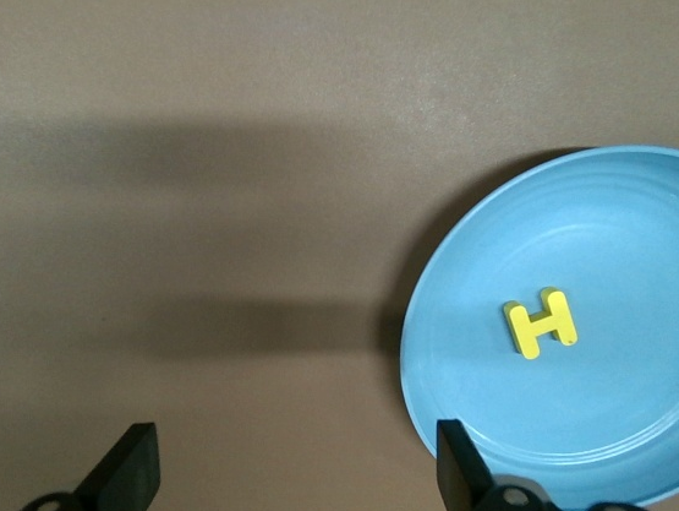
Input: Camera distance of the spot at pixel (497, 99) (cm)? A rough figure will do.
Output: 23 centimetres
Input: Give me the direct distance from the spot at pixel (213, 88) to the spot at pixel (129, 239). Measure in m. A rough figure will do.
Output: 0.09 metres
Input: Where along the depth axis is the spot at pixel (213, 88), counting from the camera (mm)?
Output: 221 millimetres
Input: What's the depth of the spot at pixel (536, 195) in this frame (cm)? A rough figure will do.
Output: 23 centimetres
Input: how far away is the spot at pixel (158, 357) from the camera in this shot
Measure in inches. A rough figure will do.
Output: 10 inches
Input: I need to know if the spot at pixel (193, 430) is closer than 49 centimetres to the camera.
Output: Yes
